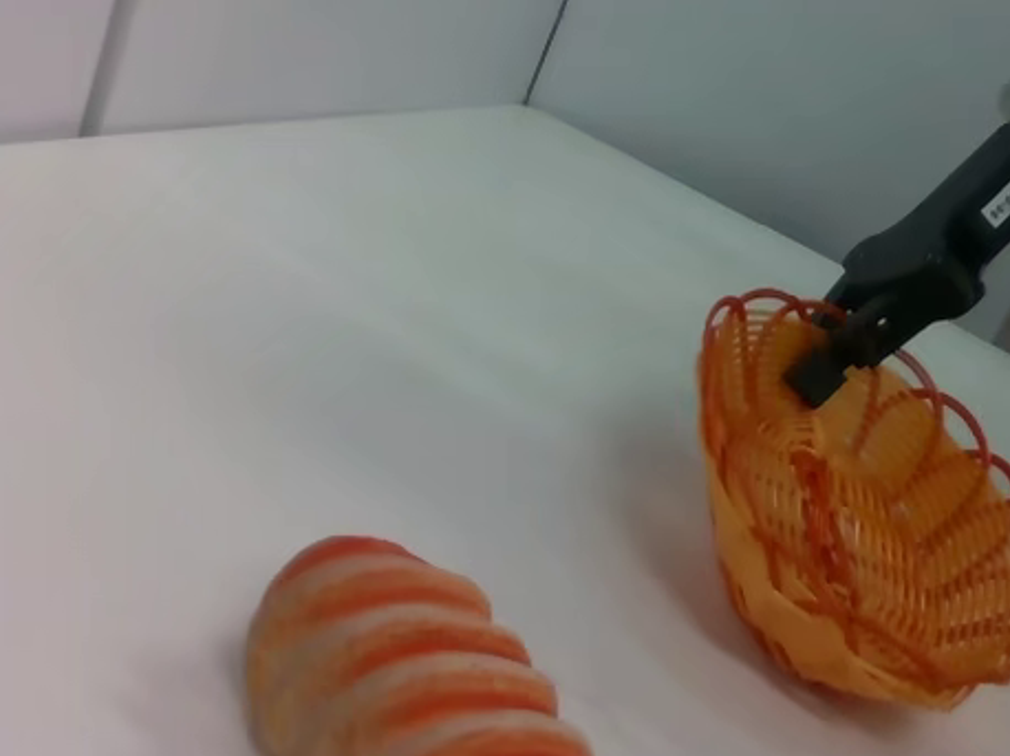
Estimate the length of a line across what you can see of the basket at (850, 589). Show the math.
Actual size ≈ 14.6 cm
Edge pixels: (706, 336), (993, 683)
Apparent size = sqrt((993 - 706)^2 + (683 - 336)^2) = 450 px
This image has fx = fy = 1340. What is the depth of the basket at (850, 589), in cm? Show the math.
Distance from the camera = focal length * actual size / apparent size = 1340 * 14.6 / 450 = 43.5 cm
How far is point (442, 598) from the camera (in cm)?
30.9
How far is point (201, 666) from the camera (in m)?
0.310
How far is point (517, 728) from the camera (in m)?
0.274
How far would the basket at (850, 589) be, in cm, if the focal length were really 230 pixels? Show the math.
Distance from the camera = focal length * actual size / apparent size = 230 * 14.6 / 450 = 7.5 cm
